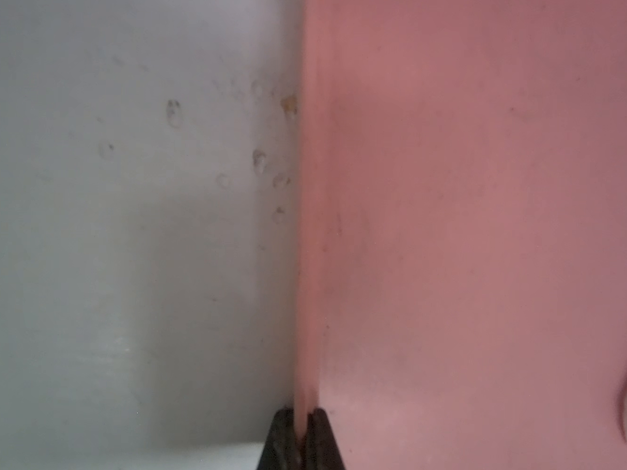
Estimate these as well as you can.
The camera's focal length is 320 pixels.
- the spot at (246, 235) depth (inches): 3.1
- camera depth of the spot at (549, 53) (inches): 3.5
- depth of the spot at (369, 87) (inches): 3.1
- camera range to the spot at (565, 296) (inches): 4.3
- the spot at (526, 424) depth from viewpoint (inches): 4.6
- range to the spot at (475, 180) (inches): 3.6
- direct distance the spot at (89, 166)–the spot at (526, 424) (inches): 6.3
